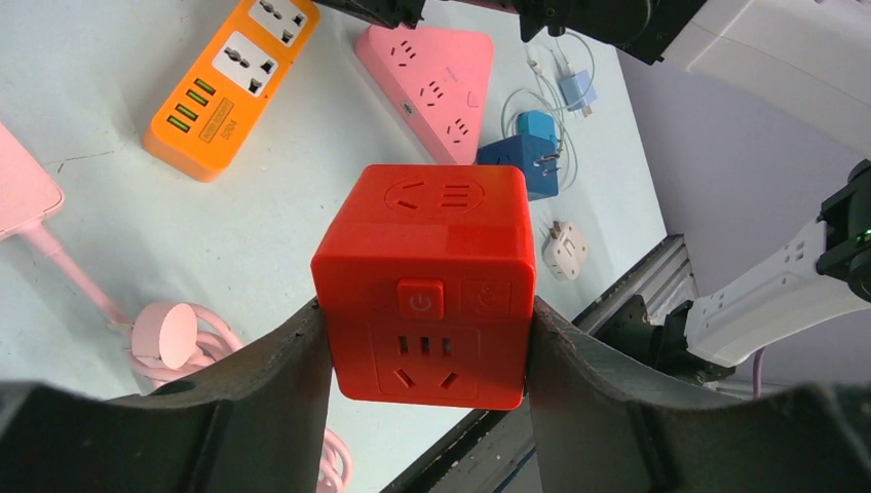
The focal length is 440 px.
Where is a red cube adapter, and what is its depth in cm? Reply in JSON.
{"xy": [424, 261], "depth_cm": 11.2}
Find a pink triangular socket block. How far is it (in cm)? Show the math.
Position in the image: (427, 64)
Endpoints: (415, 134), (426, 27)
Size in pixels = √((426 − 415)² + (134 − 27)²) = 108 px
True size ≈ 9.4 cm
Depth = focal length × true size ÷ size in pixels = 440 × 9.4 ÷ 108 = 38.3 cm
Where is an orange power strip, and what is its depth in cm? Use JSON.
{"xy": [210, 112], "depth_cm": 28.2}
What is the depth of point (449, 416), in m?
0.419
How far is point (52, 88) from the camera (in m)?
0.257
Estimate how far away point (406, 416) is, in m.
0.389
